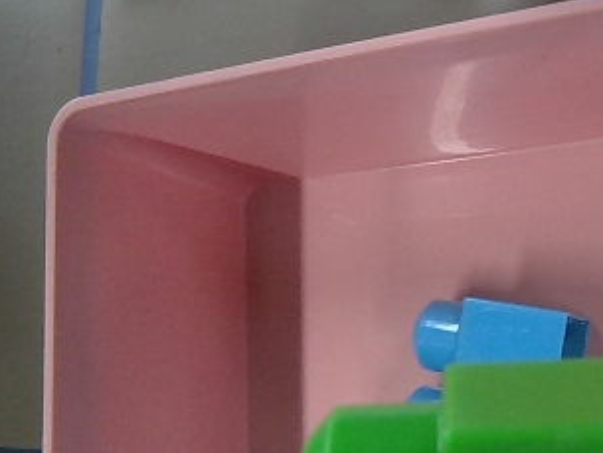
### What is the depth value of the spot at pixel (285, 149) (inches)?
14.1 inches

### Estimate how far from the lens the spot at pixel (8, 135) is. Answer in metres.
0.490 metres

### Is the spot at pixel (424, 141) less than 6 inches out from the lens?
nope

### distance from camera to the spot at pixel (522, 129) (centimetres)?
32.5 centimetres

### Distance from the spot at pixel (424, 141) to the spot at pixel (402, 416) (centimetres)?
21.1 centimetres

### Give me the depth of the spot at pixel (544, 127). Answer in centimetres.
32.1 centimetres

